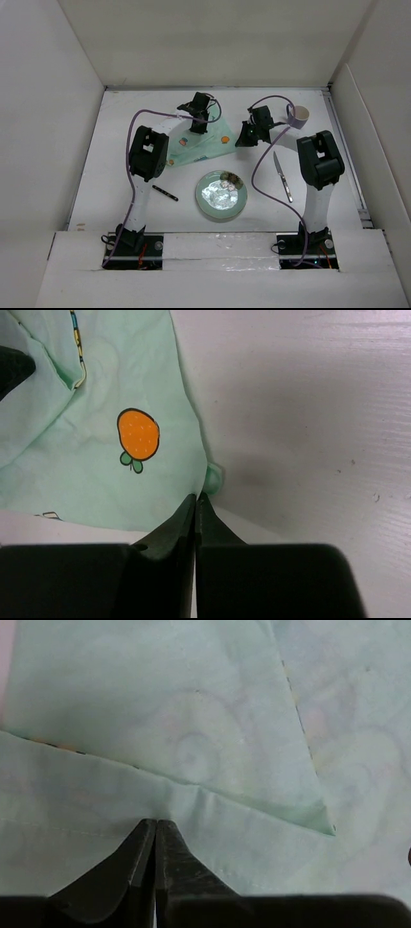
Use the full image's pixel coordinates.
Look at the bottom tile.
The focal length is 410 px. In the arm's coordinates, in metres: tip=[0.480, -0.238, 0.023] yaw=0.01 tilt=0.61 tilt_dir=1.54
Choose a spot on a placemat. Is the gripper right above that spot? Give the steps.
Placemat: pixel (179, 683)
Going straight down, the gripper lands at: (155, 827)
Error right in the picture ≈ 0.009 m
Error up in the picture ≈ 0.052 m
Picture right, in the arm's axes = (cos(yaw), sin(yaw)) = (cos(0.01), sin(0.01)) = (1.000, 0.010)
Picture up, in the arm's axes = (-sin(yaw), cos(yaw)) = (-0.010, 1.000)
Move = error right × picture right + error up × picture up = 0.009 × (1.000, 0.010) + 0.052 × (-0.010, 1.000) = (0.008, 0.052) m
New position = tip + move = (0.480, -0.238) + (0.008, 0.052) = (0.488, -0.186) m
Length of the move = √(0.008² + 0.052²) = 0.053 m
Lined up (within 0.02 m)? 0.053 ≥ 0.02, so no
